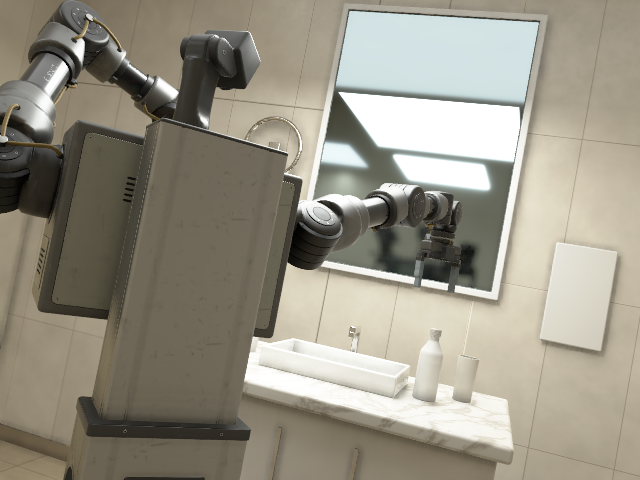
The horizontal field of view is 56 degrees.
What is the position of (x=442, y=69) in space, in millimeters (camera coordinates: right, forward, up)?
(506, 2487, 704)

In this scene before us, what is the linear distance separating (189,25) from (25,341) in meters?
1.737

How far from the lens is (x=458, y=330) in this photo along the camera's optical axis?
2400 millimetres

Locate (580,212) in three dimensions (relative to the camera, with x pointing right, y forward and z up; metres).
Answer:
(1.000, 2.312, 0.106)

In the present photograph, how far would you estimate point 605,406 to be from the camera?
2.230m

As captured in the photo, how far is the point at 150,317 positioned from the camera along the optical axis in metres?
0.764

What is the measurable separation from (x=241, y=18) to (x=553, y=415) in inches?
85.15

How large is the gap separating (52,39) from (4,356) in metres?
2.439

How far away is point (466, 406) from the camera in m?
1.709

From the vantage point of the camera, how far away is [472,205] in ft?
7.893

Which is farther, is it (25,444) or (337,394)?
(25,444)

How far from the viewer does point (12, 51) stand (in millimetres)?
2772

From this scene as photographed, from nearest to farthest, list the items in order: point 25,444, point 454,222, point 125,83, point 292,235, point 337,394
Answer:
1. point 292,235
2. point 125,83
3. point 337,394
4. point 454,222
5. point 25,444

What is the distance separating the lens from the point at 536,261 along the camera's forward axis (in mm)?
2341

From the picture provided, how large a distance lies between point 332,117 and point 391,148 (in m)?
0.298

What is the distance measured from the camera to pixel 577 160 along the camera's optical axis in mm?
2332

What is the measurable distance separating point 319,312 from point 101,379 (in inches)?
71.16

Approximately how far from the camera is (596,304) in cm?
225.0

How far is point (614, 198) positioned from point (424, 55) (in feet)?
3.098

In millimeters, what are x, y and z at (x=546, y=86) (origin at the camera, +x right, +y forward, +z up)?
(898, 2388, 609)

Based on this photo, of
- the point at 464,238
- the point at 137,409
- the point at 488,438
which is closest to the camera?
the point at 137,409

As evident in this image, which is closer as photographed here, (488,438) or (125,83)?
(125,83)

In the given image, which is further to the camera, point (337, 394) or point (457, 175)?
point (457, 175)
